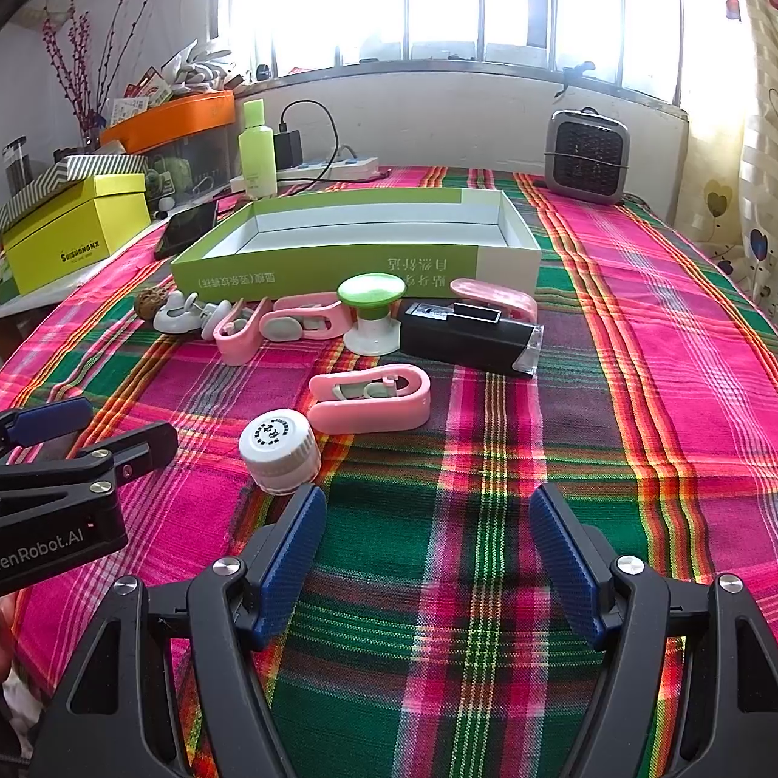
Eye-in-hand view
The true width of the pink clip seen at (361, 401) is 25 mm.
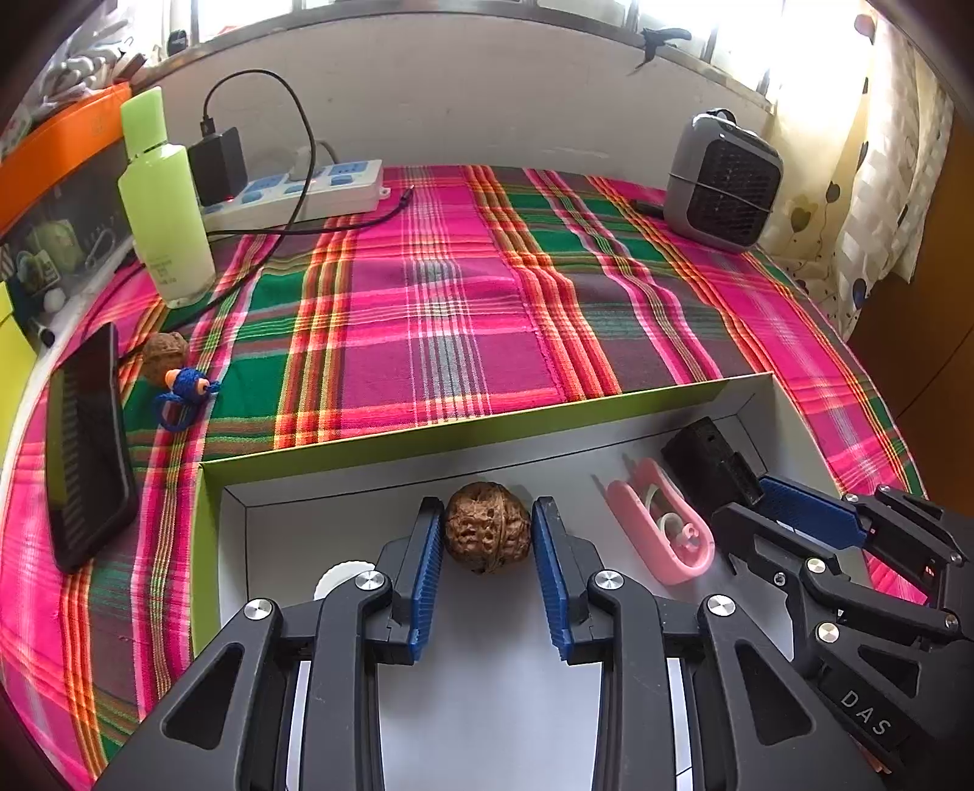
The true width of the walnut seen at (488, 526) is 26 mm.
